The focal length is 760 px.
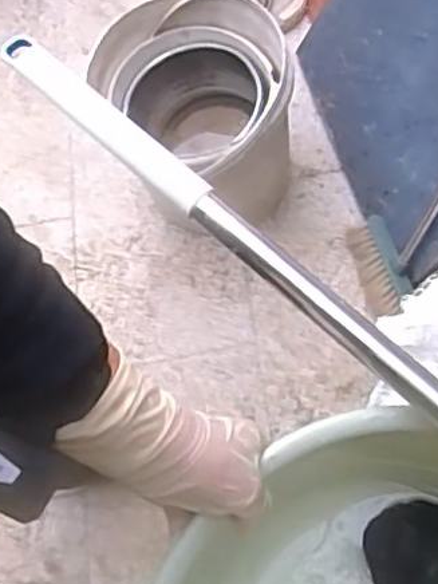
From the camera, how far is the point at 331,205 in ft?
4.288

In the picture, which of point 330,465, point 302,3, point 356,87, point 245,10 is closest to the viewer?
point 330,465

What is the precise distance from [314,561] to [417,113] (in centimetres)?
71.0

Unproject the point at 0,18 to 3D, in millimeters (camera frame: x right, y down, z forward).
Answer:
(-435, -550, 1530)

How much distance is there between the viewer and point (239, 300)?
1283 millimetres

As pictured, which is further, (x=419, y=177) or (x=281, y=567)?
(x=419, y=177)

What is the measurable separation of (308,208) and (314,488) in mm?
785

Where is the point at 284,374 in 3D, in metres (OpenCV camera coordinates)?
(0.108, 0.130, 1.252)

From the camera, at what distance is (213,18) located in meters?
1.144

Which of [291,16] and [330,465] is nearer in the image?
[330,465]

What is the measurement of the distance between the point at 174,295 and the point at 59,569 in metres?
0.438

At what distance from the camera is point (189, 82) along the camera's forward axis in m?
1.278

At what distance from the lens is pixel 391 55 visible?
112.5 centimetres

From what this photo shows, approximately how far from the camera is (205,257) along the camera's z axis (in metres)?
1.313

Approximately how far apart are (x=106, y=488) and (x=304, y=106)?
2.347 feet

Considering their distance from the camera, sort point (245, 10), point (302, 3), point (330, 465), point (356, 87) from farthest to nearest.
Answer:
point (302, 3)
point (356, 87)
point (245, 10)
point (330, 465)

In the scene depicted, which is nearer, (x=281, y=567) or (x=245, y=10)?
(x=281, y=567)

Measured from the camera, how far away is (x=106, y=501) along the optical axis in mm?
1214

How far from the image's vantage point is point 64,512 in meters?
1.222

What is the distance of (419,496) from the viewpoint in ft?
2.016

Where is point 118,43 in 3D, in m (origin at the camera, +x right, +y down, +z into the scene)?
(-0.162, -0.401, 1.216)

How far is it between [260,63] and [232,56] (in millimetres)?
89

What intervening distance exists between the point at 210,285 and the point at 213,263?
0.127 feet
